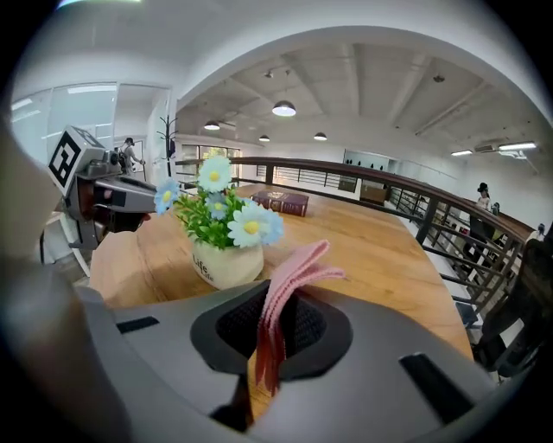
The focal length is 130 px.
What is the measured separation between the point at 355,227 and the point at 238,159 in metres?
1.194

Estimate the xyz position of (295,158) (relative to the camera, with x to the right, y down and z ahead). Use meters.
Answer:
(0.129, -0.437, 0.919)

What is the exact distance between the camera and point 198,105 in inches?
120.53

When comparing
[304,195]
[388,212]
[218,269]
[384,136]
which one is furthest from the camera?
[384,136]

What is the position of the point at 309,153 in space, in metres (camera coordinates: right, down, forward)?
(1.430, -2.858, 5.409)

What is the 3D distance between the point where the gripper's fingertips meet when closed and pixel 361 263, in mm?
237

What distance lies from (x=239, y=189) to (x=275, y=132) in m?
5.893

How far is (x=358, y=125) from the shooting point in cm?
384.3

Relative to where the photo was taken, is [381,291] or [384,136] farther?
[384,136]

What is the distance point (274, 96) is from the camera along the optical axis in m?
3.222

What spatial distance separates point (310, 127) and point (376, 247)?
5.932 meters

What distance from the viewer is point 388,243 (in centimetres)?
32.6

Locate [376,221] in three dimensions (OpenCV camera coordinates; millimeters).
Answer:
(430, 14, 492)

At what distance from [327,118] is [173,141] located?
17.028 ft

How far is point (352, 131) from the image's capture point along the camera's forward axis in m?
4.162

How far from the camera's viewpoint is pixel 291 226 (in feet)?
1.254

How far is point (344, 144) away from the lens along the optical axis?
465.3 centimetres

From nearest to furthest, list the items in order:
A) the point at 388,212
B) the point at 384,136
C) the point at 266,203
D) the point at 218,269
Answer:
the point at 218,269, the point at 266,203, the point at 388,212, the point at 384,136

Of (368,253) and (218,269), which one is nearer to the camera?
(218,269)

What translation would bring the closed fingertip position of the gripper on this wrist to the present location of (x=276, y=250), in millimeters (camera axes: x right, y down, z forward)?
(4, 16, 166)

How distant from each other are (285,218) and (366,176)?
633 mm

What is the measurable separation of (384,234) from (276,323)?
0.480m

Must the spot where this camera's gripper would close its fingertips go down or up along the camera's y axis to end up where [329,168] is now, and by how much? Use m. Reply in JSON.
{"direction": "up", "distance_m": 0.376}

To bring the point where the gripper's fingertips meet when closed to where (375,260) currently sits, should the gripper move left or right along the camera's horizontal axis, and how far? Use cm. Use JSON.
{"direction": "right", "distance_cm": 23.4}

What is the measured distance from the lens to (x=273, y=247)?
0.927 feet

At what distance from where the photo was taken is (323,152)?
5.172m

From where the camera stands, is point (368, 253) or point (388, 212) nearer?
point (368, 253)
